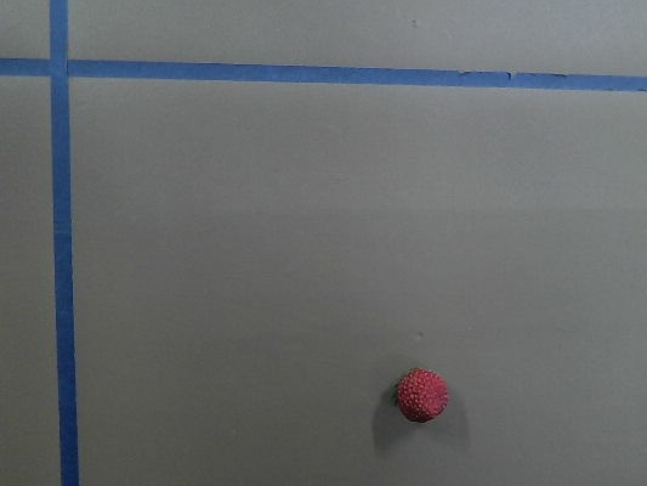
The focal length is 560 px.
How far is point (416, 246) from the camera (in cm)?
34.7
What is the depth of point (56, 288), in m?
0.32
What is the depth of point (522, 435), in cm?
35.8
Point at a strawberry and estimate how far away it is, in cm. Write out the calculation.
Pixel: (421, 389)
Opposite edges: (421, 369), (421, 422)
Size in pixels = 422 - 369 = 53 px
Actual size ≈ 3.0 cm
Distance = focal length × actual size / size in pixels = 560 × 3.0 / 53 = 31.7 cm
